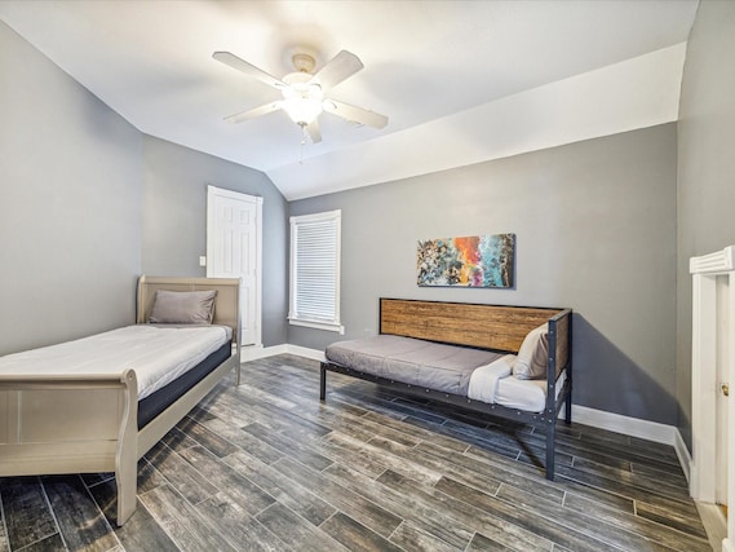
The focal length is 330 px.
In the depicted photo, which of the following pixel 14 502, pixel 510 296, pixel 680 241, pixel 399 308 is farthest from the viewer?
pixel 399 308

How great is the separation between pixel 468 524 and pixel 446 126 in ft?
10.2

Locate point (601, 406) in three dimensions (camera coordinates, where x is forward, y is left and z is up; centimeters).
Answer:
(278, -194, -108)

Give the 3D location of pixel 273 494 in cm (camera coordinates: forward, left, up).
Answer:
(185, 53, -122)

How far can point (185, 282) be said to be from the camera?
12.1 ft

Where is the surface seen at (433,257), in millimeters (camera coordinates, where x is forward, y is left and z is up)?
(3771, -744, 206)

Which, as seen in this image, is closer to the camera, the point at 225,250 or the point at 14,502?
the point at 14,502

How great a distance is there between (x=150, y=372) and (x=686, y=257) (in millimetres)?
3393

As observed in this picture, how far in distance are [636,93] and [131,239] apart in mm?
4633

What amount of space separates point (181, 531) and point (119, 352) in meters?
1.27

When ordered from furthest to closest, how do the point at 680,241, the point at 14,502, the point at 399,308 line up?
the point at 399,308
the point at 680,241
the point at 14,502

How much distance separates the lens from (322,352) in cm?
475

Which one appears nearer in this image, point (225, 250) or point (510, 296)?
point (510, 296)

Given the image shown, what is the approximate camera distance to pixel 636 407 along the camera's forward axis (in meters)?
2.64

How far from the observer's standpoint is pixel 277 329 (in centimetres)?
504

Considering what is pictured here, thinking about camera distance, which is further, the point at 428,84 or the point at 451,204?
the point at 451,204

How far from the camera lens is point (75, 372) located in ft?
5.18

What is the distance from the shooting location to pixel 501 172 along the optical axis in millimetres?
3318

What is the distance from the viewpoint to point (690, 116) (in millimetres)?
2077

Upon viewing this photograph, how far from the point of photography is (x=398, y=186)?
4.11 metres

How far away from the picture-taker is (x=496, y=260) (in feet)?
10.9

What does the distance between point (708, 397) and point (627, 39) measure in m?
2.14

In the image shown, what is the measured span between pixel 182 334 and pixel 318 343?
2.17 metres
